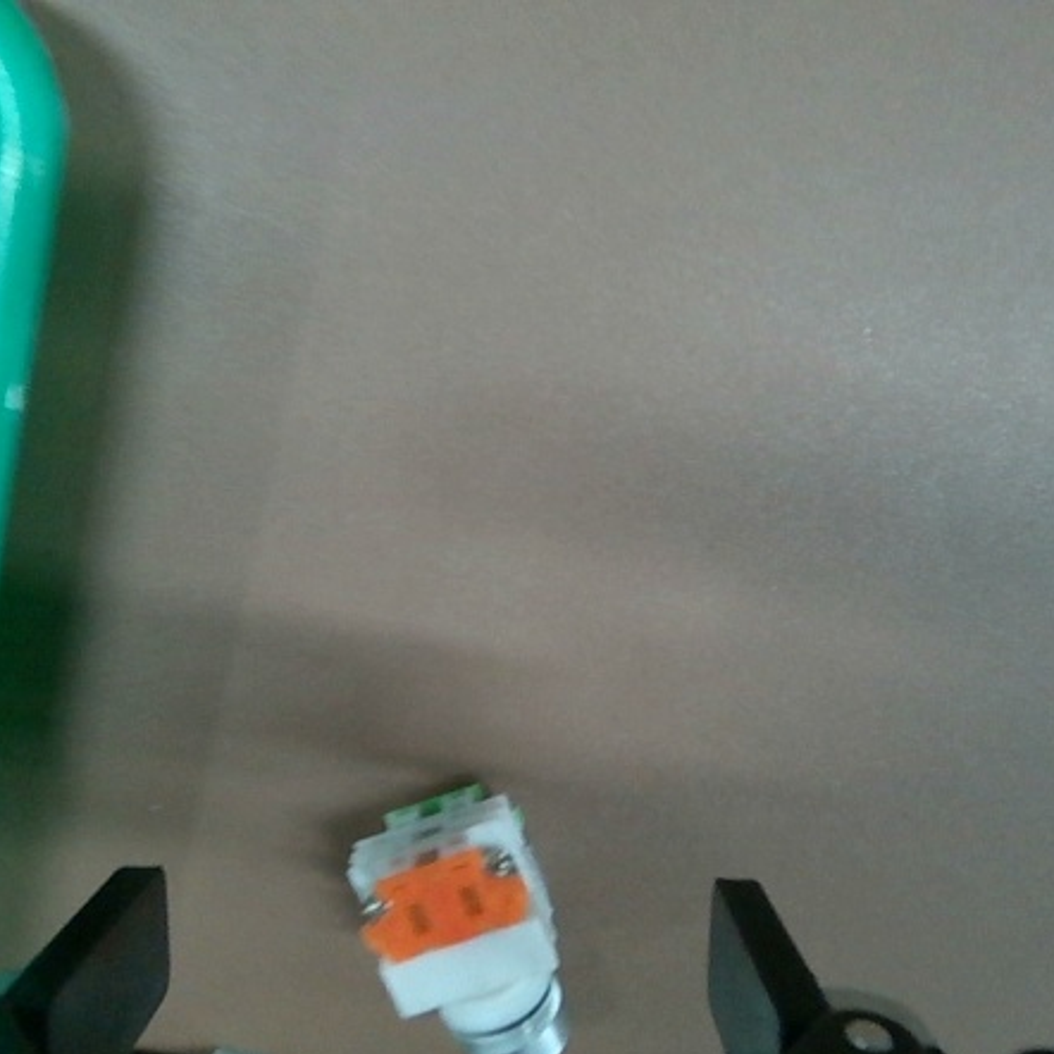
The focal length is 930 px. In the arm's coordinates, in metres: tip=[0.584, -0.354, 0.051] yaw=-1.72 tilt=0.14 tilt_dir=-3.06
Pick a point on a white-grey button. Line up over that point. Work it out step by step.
White-grey button: pixel (454, 919)
Going straight down, the gripper lands at: (445, 841)
Error right in the picture ≈ 0.001 m
Error up in the picture ≈ -0.014 m
Picture right, in the arm's axes = (cos(yaw), sin(yaw)) = (cos(-1.72), sin(-1.72)) = (-0.149, -0.989)
Picture up, in the arm's axes = (-sin(yaw), cos(yaw)) = (0.989, -0.149)
Move = error right × picture right + error up × picture up = 0.001 × (-0.149, -0.989) + (-0.014) × (0.989, -0.149) = (-0.014, 0.001) m
Goal = tip + move = (0.584, -0.354) + (-0.014, 0.001) = (0.570, -0.353) m
Length of the move = √((-0.014)² + 0.001²) = 0.014 m
Lined up to begin with (within 0.02 m)? 0.014 < 0.02, so yes
